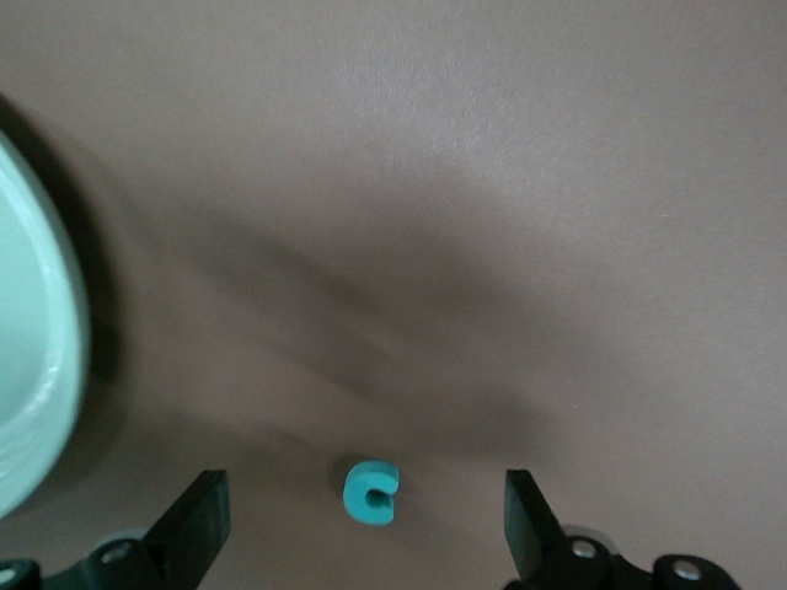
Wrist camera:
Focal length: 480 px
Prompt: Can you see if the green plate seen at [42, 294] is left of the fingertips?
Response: yes

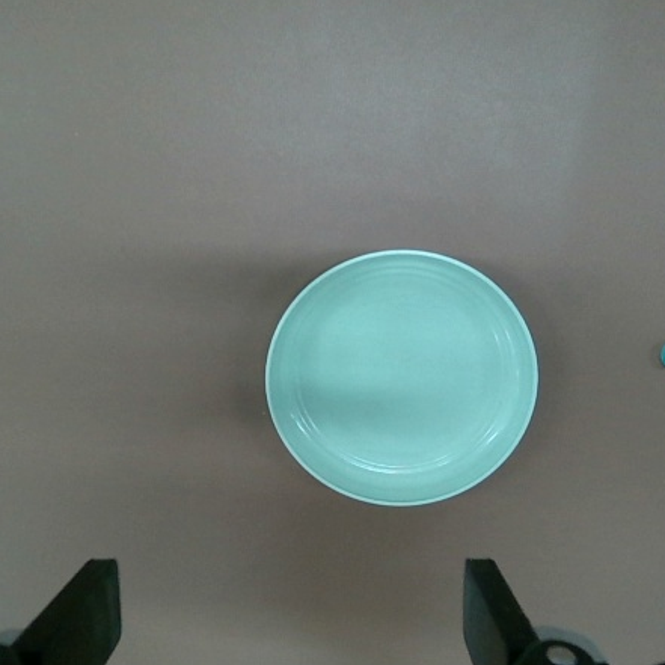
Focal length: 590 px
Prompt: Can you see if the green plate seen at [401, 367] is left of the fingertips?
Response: no

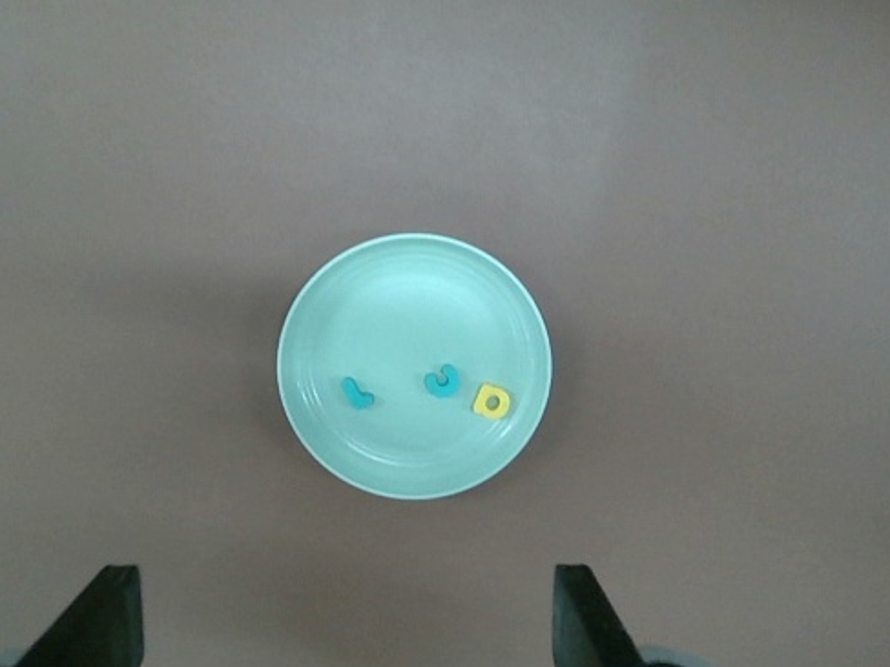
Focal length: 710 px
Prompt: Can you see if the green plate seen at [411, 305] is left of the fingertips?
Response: no

